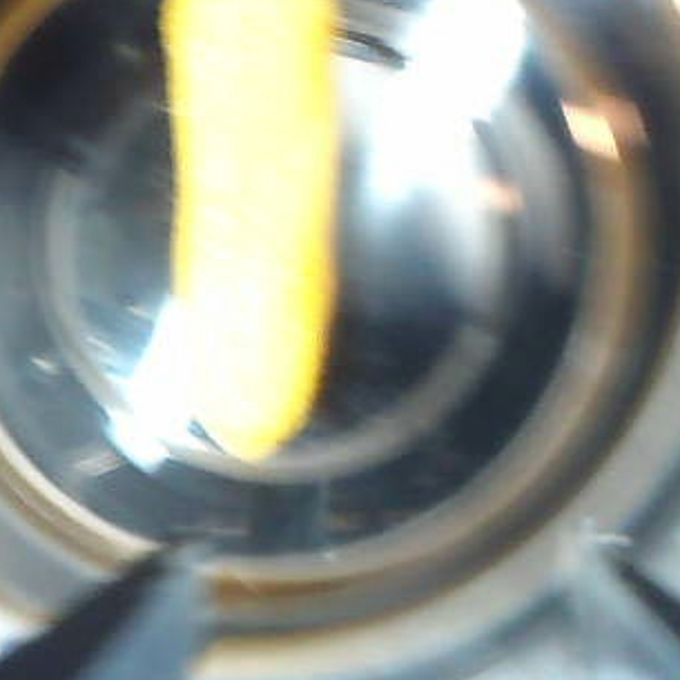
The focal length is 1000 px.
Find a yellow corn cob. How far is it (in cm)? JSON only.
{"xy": [253, 7], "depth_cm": 26.1}
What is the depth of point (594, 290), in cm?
27.6
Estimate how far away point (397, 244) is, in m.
0.287
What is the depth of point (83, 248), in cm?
28.7
